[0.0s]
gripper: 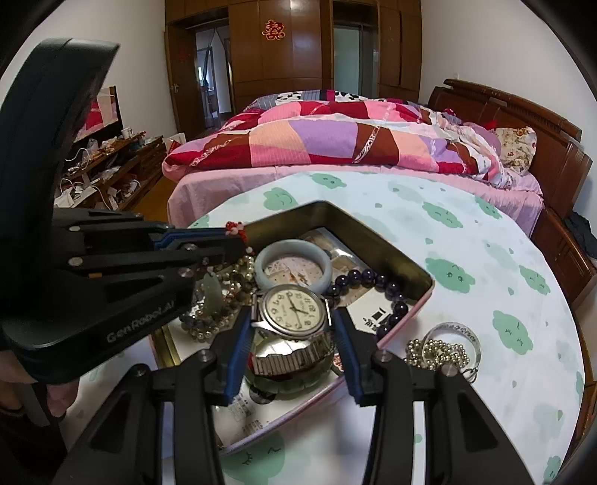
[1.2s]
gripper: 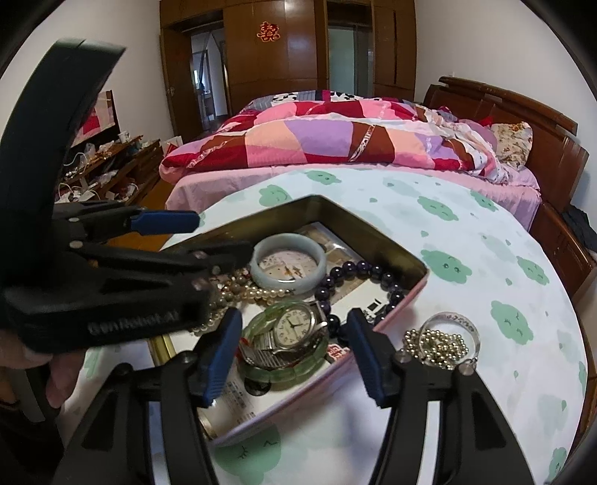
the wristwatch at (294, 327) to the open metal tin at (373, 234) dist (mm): 111
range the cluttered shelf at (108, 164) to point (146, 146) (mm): 460
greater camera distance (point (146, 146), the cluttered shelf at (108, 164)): point (146, 146)
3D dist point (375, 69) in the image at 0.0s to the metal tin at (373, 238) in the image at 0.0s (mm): 3295
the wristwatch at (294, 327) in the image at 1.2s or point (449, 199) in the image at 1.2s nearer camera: wristwatch at (294, 327) in the image at 1.2s
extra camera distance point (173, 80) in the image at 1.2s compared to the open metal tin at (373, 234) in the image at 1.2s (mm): 2056
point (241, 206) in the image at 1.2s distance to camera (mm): 301
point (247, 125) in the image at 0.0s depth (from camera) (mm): 975
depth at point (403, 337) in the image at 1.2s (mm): 163
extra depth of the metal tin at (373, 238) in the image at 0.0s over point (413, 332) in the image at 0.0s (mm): 33
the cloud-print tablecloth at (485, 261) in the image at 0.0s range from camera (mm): 217
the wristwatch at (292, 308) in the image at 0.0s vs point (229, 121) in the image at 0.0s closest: wristwatch at (292, 308) in the image at 0.0s
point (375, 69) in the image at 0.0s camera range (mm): 2147
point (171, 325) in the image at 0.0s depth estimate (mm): 165
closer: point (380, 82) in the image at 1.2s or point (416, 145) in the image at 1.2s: point (416, 145) in the image at 1.2s
